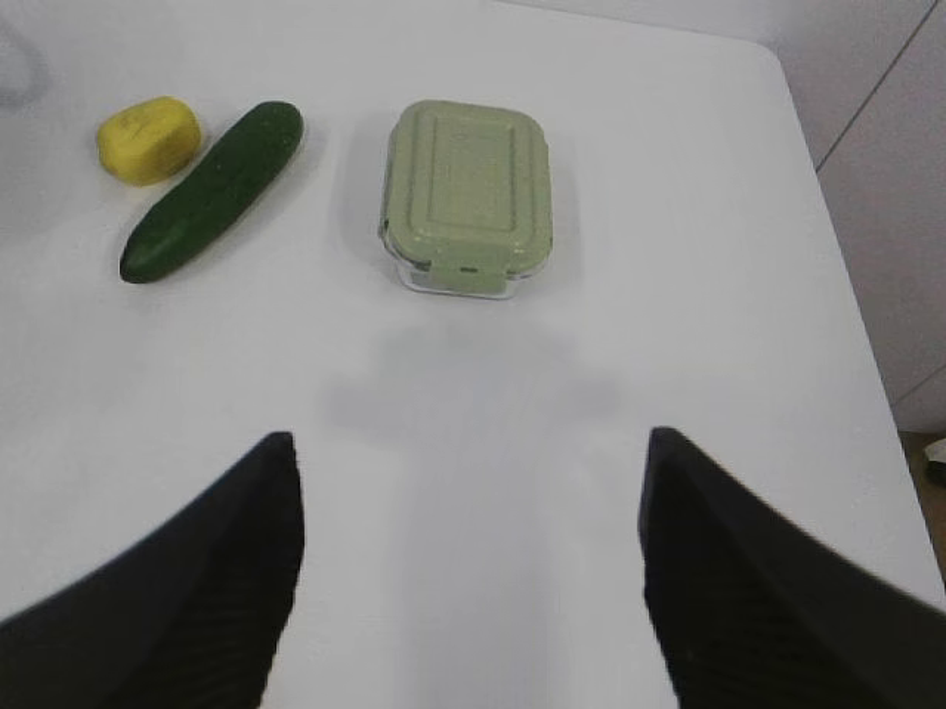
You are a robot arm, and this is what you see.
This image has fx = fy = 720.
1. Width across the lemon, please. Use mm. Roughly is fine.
67 millimeters
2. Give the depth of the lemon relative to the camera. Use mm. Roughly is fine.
472 millimeters
